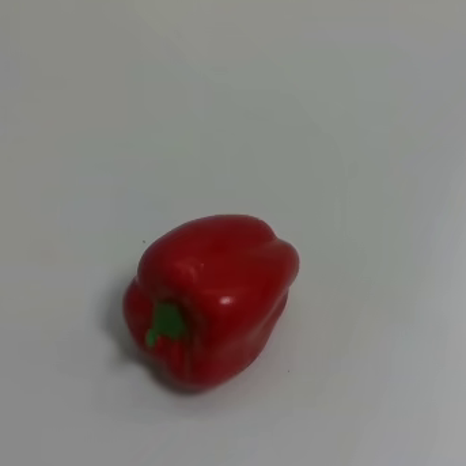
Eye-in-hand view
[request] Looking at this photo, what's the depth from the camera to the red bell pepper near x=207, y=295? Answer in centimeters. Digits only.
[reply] 36.7
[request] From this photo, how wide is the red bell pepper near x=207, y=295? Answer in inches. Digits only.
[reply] 2.8
